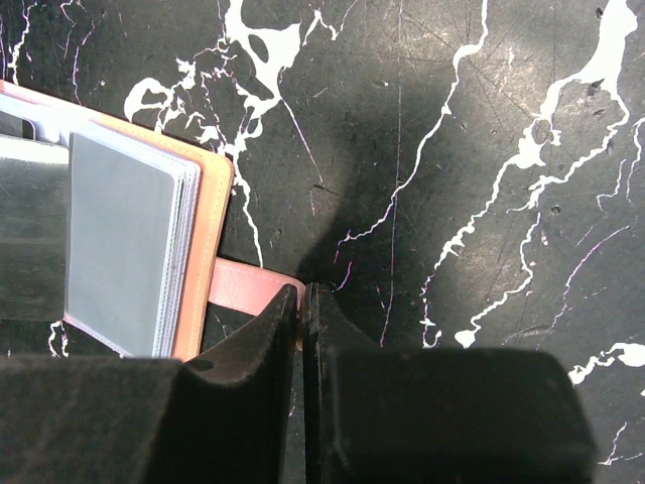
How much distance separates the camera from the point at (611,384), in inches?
Roughly 5.6 in.
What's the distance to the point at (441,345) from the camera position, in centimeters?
Close to 15.2 cm.
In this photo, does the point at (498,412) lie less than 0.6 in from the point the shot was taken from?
No
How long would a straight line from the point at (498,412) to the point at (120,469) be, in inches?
roughly 1.2 in
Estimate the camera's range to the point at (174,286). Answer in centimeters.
Maybe 16.1 cm.
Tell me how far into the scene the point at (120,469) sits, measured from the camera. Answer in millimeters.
The camera is 29 mm from the point at (120,469).
